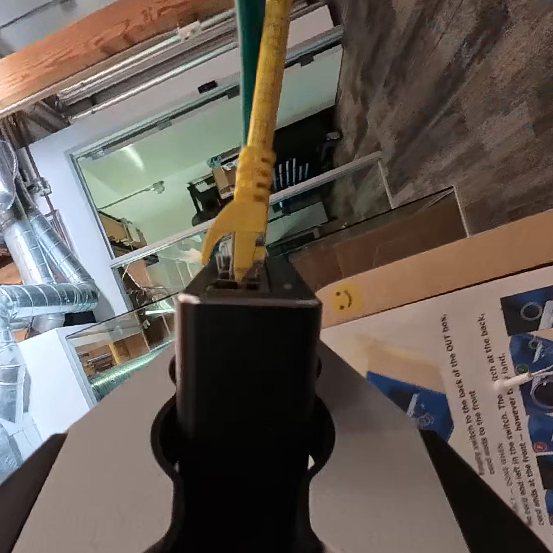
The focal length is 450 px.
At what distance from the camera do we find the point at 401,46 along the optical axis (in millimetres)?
2953

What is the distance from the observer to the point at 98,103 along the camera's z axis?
181.19 inches

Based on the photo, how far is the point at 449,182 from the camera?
2772mm

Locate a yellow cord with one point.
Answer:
(265, 87)

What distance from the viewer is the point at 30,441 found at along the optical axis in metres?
2.465

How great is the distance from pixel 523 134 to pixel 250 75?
2.125m

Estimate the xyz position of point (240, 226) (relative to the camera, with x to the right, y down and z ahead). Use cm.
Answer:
(-0.9, -1.0, 11.3)

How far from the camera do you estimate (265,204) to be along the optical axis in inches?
4.52

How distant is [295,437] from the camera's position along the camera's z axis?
3.47 inches

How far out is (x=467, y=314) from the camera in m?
0.318

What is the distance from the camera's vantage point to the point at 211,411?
87 mm

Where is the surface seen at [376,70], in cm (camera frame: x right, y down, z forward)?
(65.1, -129.6, 350.4)
